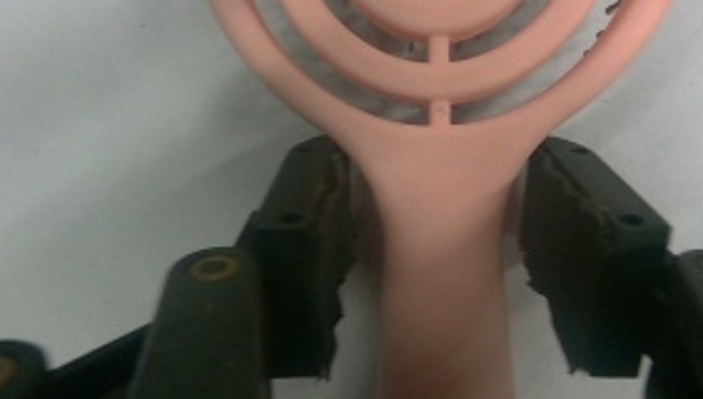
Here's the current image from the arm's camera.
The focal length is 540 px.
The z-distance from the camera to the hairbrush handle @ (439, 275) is 7.8 centimeters.
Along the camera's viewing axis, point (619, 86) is 10.3 centimeters out.
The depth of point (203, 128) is 11.7 centimeters.
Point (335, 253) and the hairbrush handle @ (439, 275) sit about 1.6 centimeters from each other.
